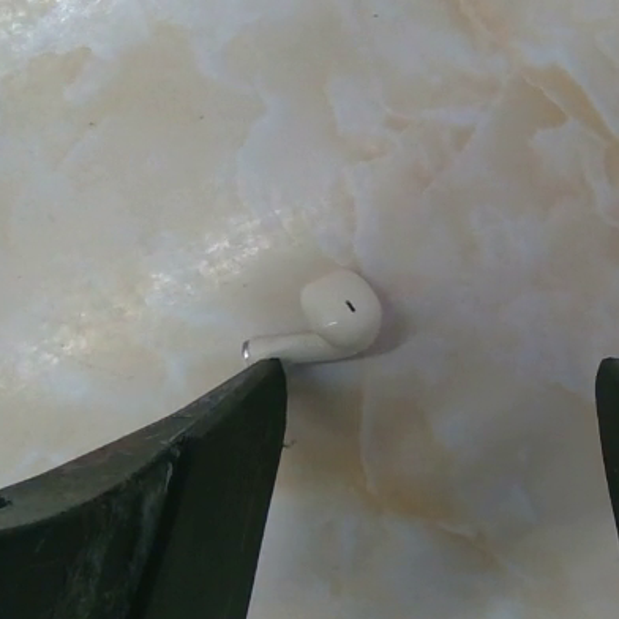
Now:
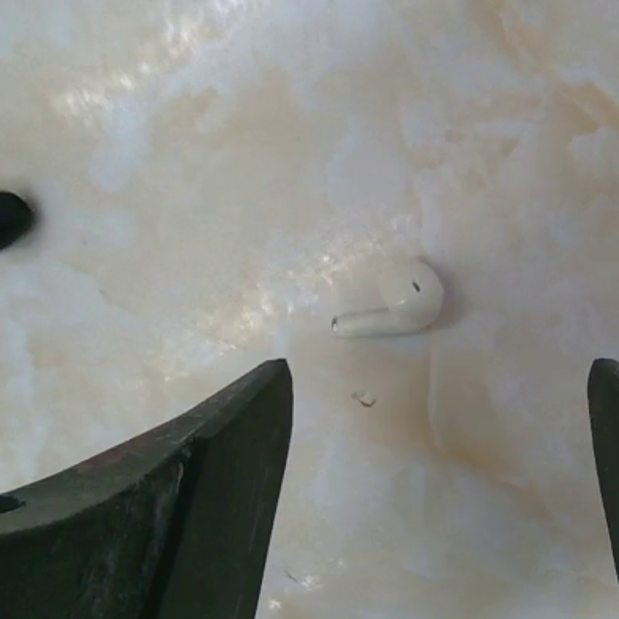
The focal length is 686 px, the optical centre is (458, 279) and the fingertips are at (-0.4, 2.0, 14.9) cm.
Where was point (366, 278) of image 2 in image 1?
[286, 293]
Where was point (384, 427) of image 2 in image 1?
[305, 471]
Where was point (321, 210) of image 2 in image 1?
[228, 208]
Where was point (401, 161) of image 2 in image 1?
[331, 151]
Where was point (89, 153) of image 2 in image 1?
out of view
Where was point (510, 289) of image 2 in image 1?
[459, 308]
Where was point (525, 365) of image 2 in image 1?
[474, 395]
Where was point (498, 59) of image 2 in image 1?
[450, 32]
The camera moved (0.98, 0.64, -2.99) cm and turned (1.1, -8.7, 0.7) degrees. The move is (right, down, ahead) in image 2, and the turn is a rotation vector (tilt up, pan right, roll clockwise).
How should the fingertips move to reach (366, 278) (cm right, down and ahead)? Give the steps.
In image 1: (286, 293)
Lens distortion: small
With the camera's turn undone = (286, 293) rotated by (-1.1, 8.7, -0.7) degrees = (394, 307)
Parallax in y = 307 - 278 = 29 px
Pixels from centre = 307 - 279 = 28 px
Depth = (focal length * move down - pixels from centre * move ahead) / parallax = (686 * 0.64 - 28 * (-2.99)) / 29 = (439.04 - (-83.72)) / 29 = 522.76 / 29 = 18.0 cm
Right of the camera = (x - centre x) * depth / focal length = (366 - 458) * 18.0 / 686 = -2.4 cm
Down from the camera = (y - centre y) * depth / focal length = (278 - 279) * 18.0 / 686 = 0.0 cm
Offset = (right, down, depth) - fingertips = (-2.4, 0.0, 18.0) - (-0.4, 2.0, 14.9) = (-2.0, -2.0, 3.1) cm
Would the fingertips close on that exact spot? no
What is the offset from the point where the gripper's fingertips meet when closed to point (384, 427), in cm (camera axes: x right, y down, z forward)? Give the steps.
In image 1: (305, 471)
Lens distortion: small
With the camera's turn undone = (305, 471) rotated by (-1.1, 8.7, -0.7) degrees = (413, 482)
Parallax in y = 482 - 427 = 55 px
Pixels from centre = 482 - 279 = 203 px
Depth = (focal length * move down - pixels from centre * move ahead) / parallax = (686 * 0.64 - 203 * (-2.99)) / 55 = (439.04 - (-606.97)) / 55 = 1046.01 / 55 = 19.0 cm
Right of the camera = (x - centre x) * depth / focal length = (384 - 458) * 19.0 / 686 = -2.0 cm
Down from the camera = (y - centre y) * depth / focal length = (427 - 279) * 19.0 / 686 = 4.1 cm
Offset = (right, down, depth) - fingertips = (-2.0, 4.1, 19.0) - (-0.4, 2.0, 14.9) = (-1.6, 2.1, 4.1) cm
Would the fingertips close on that exact spot? no
